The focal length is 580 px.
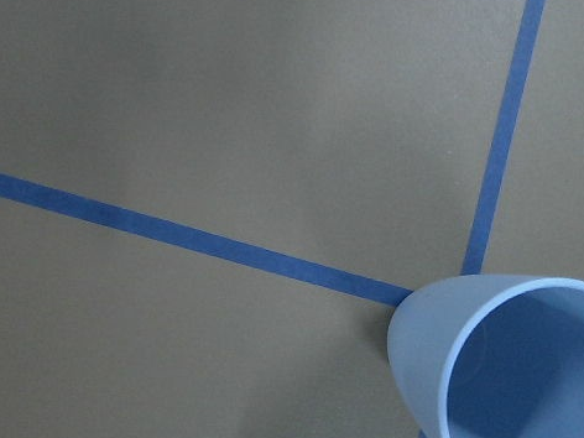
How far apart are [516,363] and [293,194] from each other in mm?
126

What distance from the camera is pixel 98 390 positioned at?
0.868ft

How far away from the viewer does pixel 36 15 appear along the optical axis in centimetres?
26.2

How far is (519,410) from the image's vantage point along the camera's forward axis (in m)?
0.24

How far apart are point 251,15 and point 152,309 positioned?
14.5 centimetres

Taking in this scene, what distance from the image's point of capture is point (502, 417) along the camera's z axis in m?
0.25

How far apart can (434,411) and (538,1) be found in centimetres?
21.9

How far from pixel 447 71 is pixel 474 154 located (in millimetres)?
44

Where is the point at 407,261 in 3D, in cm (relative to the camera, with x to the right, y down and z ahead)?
(5.7, 2.1, 28.0)

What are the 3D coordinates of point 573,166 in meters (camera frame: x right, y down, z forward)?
(0.145, -0.027, 0.290)

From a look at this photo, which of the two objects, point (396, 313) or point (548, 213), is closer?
point (396, 313)

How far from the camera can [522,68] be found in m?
0.29

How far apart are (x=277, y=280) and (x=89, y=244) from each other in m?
0.09

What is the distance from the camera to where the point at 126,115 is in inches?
10.47

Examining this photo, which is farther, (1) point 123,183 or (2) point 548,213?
(2) point 548,213

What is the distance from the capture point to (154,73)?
0.877 feet

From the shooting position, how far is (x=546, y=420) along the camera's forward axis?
22.8 cm

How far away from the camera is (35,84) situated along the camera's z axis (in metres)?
0.26

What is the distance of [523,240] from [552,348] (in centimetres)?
6.8

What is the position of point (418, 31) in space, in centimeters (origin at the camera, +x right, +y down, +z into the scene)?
(6.3, -9.3, 28.1)
